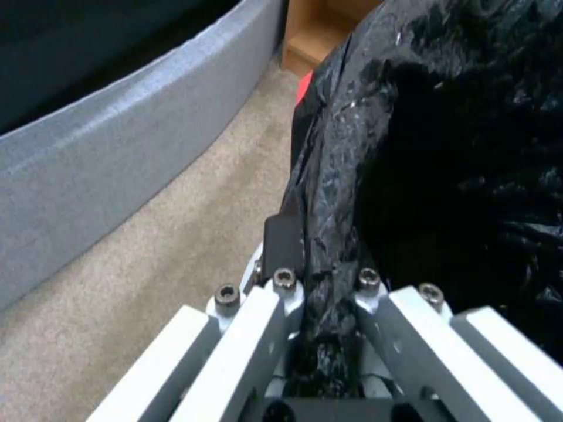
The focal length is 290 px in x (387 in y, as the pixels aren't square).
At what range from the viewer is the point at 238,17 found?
2.061ft

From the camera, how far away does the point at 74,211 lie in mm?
441

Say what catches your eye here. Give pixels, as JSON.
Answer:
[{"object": "trash bin", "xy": [446, 146]}]

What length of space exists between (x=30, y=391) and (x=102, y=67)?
0.35 m

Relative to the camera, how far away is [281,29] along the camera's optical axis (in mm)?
862

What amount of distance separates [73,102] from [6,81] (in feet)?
0.26

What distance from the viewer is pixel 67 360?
412 millimetres

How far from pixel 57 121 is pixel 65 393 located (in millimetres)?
282

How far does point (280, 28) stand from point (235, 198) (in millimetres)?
468

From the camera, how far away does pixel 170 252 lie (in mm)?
523

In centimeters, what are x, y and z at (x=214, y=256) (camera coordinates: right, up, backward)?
(-12.5, -6.3, -53.4)

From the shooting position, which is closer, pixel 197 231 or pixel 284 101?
pixel 197 231

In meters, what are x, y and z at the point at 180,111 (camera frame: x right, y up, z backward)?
(-0.190, 0.140, -0.536)

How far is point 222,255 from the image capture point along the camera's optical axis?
1.764ft

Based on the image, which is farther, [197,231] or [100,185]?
[197,231]

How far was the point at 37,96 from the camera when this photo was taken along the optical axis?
1.181ft

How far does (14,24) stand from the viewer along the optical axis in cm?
30.8
